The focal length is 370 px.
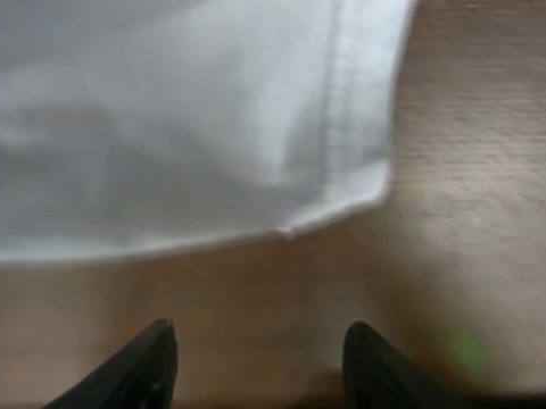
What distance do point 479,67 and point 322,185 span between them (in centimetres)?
5.8

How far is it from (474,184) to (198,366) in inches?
5.73

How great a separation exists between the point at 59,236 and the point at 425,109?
5.45 inches

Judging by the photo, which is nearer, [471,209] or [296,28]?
[296,28]

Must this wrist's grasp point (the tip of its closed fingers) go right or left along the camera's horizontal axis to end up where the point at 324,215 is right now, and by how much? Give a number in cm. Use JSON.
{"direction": "right", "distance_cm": 2.2}

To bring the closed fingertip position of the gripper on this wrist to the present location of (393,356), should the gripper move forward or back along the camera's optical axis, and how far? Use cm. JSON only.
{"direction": "back", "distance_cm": 2.1}

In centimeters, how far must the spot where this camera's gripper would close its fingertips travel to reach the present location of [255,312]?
6.7

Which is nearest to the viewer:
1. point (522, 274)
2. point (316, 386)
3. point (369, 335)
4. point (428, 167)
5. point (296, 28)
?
point (369, 335)

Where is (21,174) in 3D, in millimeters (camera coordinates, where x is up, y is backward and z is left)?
(11, -126, 89)

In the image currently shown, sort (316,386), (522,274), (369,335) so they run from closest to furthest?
(369,335) → (522,274) → (316,386)

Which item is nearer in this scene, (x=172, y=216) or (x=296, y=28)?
(x=296, y=28)

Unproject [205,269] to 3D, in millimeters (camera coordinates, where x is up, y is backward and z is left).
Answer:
(-26, -148, 27)

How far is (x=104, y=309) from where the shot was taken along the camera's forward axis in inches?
6.28

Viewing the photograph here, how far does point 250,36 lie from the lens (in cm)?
10.5

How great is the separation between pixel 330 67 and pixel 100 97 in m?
0.071

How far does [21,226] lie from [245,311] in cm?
9.5

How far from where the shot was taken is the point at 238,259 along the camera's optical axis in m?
0.145

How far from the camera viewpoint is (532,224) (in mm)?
138

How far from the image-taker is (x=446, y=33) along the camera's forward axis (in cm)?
10.6

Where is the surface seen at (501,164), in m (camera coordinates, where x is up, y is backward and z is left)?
(0.014, -0.126, -0.076)

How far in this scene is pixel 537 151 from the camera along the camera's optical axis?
0.124m

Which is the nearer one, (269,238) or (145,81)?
(145,81)

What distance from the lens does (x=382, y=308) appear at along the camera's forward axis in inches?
6.29

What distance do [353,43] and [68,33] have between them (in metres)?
0.082

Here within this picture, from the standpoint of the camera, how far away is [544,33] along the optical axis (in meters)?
0.106

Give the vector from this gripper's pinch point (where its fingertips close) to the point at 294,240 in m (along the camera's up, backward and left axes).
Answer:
(0.021, -0.046, -0.012)

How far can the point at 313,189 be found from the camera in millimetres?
130
